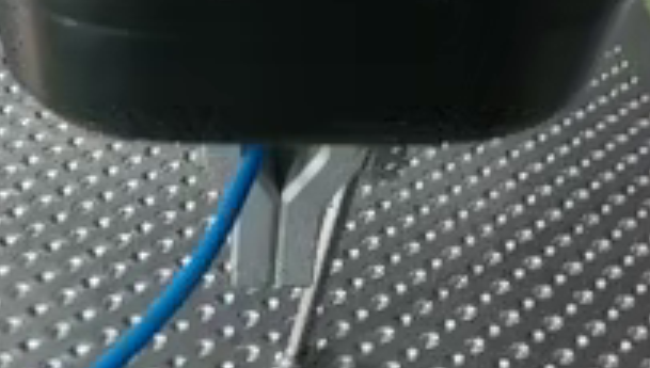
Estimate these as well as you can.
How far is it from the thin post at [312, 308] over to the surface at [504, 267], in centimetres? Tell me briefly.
13.4 centimetres or so.
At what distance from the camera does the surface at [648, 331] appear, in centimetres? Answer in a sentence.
Its depth is about 46.7 centimetres.
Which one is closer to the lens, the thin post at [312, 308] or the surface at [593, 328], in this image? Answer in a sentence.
The thin post at [312, 308] is in front.
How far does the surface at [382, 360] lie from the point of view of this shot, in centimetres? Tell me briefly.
Roughly 41.6 centimetres from the viewpoint.
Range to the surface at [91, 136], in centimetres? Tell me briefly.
Approximately 49.5 centimetres.
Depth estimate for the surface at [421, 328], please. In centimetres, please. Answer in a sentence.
It's 43.6 centimetres away.
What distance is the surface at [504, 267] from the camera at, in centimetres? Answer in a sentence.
The depth is 48.2 centimetres.
